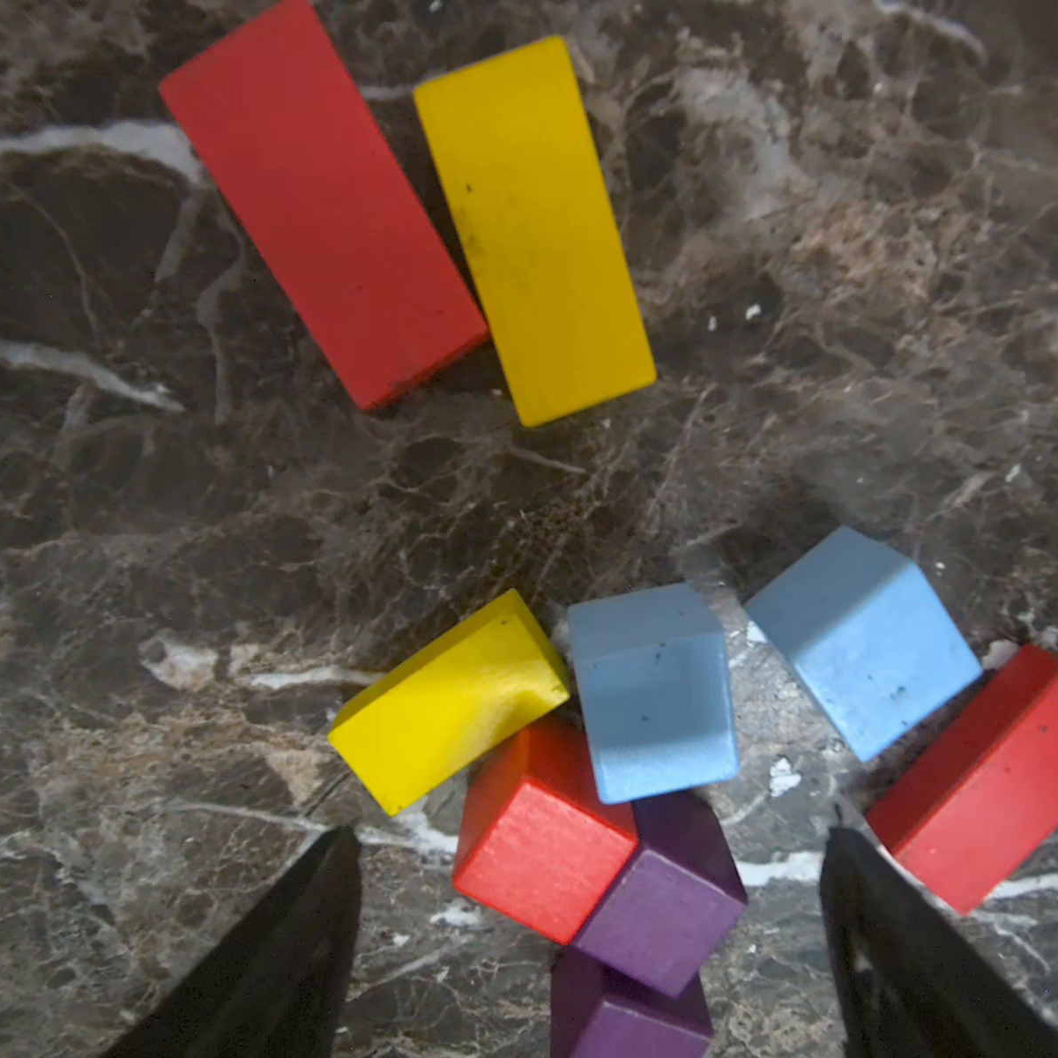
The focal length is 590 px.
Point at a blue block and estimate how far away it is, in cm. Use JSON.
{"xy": [851, 614], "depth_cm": 11.4}
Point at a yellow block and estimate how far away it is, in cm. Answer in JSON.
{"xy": [503, 119], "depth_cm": 10.6}
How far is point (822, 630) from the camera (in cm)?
11.5
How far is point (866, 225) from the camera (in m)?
0.128
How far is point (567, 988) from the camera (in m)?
0.148
